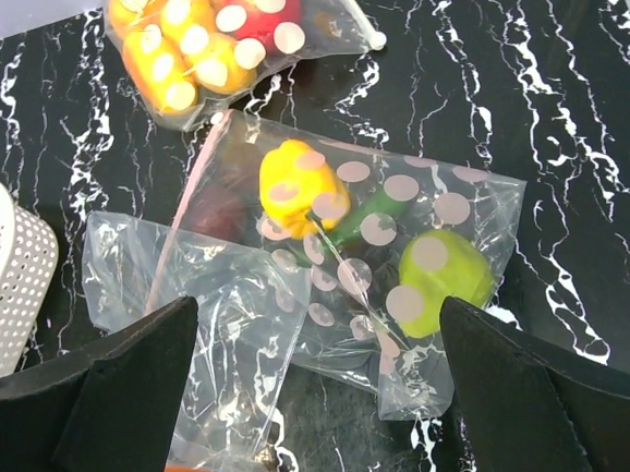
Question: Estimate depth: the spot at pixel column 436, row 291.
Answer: 0.307 meters

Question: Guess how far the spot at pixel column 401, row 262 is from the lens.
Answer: 0.320 meters

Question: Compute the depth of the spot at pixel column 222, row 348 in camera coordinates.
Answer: 0.415 meters

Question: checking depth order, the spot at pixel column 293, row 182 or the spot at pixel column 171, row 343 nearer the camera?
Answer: The spot at pixel column 171, row 343

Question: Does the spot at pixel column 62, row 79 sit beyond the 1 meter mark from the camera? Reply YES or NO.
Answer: NO

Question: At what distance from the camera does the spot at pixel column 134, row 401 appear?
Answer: 0.099 meters

